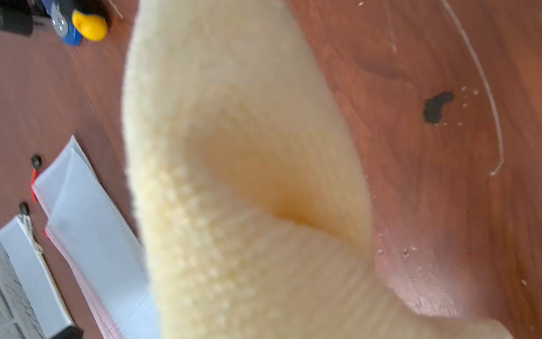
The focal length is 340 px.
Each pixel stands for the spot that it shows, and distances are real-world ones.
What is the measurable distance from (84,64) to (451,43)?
13.85 inches

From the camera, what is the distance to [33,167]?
0.537 metres

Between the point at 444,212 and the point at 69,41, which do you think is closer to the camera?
the point at 444,212

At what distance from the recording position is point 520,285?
0.155m

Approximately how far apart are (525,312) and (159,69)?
0.199 metres

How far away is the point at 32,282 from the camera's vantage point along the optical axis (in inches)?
27.12

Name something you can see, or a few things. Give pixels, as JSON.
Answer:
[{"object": "yellow cloth", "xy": [248, 220]}]

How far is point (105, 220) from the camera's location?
0.443m

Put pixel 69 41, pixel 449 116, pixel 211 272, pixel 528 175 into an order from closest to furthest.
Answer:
pixel 211 272
pixel 528 175
pixel 449 116
pixel 69 41

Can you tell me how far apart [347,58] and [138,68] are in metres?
0.155

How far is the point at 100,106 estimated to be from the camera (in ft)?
1.284

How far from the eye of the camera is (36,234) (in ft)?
2.008

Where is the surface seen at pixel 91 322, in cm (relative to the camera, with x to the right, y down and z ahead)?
(-26.1, 21.7, 56.5)

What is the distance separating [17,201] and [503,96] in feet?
2.272

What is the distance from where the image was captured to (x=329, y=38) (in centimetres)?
20.5

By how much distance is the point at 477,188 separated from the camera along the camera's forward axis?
162 mm

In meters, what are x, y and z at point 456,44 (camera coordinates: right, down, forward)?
(0.090, -0.057, 0.158)

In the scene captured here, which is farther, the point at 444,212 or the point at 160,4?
the point at 444,212
